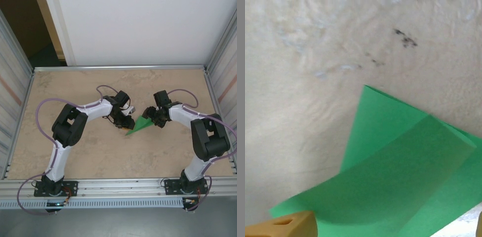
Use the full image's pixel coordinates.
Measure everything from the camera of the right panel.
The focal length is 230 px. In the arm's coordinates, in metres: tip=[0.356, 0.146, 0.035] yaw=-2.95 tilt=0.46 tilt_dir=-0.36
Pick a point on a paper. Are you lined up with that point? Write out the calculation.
Paper: at (402, 169)
Going straight down, the gripper lands at: (412, 200)
Offset right in the image ≈ -0.004 m
Offset up in the image ≈ 0.016 m
Image right, in the arm's axes = (cos(yaw), sin(yaw)) = (cos(-2.95), sin(-2.95)) = (-0.982, -0.190)
Image up, in the arm's axes = (-sin(yaw), cos(yaw)) = (0.190, -0.982)
Move = offset right · image right + offset up · image up = -0.004 · (-0.982, -0.190) + 0.016 · (0.190, -0.982) = (0.007, -0.015) m
Goal = tip + move = (0.356, 0.146) + (0.007, -0.015) = (0.363, 0.131) m
Length of the move = √(0.007² + (-0.015)²) = 0.017 m
Lined up (within 0.02 m)? 0.017 < 0.02, so yes
